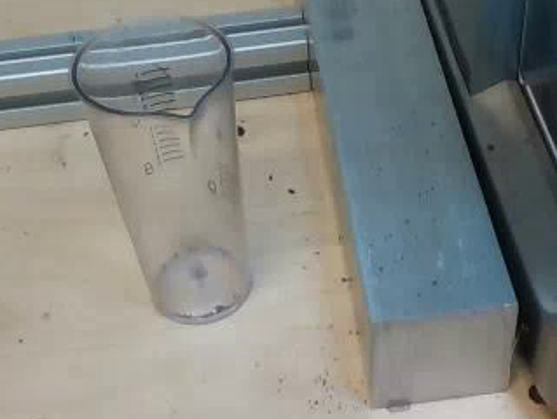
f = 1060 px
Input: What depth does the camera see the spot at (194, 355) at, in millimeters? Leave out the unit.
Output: 402
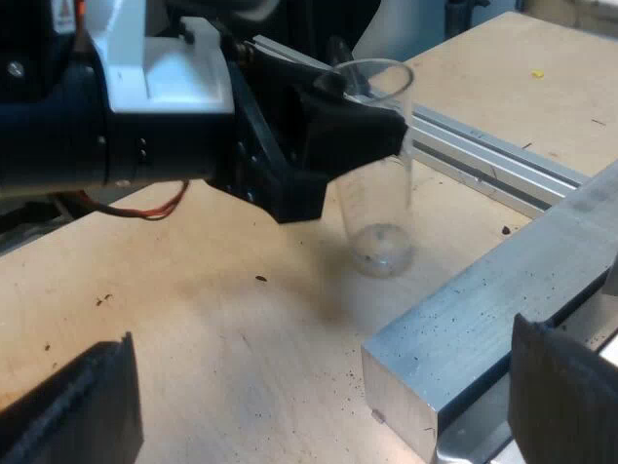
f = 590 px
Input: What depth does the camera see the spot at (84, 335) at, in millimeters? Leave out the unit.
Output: 385
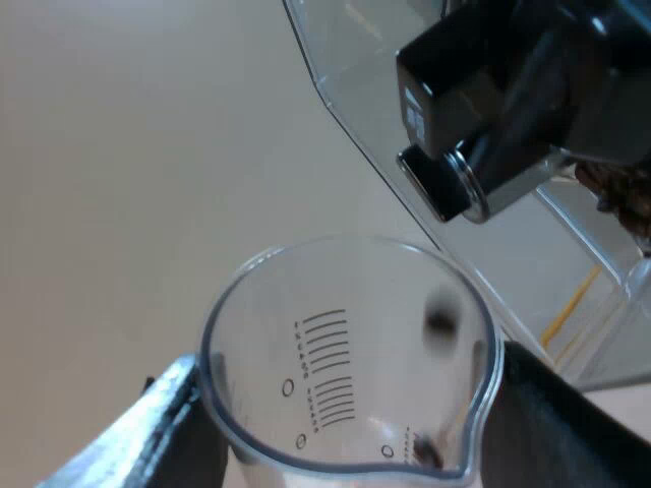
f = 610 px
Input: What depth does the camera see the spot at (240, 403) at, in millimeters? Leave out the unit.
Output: 125
